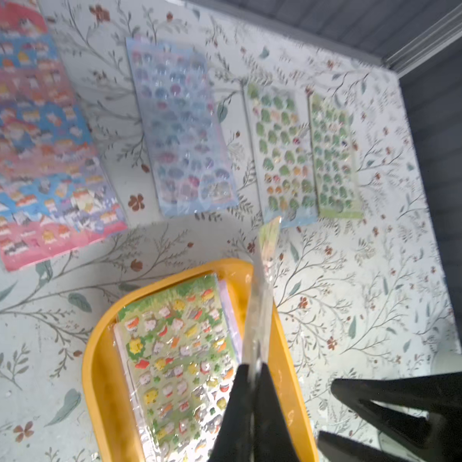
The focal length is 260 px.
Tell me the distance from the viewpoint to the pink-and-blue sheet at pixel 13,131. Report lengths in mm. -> about 222 millimetres
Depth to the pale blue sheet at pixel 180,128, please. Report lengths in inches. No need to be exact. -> about 12 inches
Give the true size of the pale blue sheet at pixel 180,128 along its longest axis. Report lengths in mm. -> about 196 millimetres
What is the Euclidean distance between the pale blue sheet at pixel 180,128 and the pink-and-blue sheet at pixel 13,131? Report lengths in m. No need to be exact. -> about 0.15 metres
